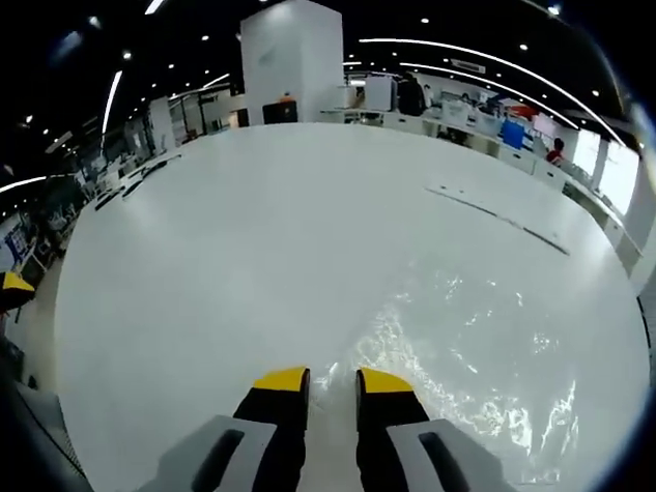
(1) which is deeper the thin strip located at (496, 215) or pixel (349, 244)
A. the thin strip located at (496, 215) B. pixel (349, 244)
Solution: A.
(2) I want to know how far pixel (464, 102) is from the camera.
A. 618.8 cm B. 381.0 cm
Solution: B.
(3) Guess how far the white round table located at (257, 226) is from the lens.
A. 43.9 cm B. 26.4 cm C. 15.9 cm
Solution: B.
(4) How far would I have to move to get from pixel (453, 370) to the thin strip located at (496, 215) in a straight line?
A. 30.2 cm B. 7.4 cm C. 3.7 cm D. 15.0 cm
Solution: A.
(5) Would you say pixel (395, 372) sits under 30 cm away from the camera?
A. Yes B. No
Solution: A.
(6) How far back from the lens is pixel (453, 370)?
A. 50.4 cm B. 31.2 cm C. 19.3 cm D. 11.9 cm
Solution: D.
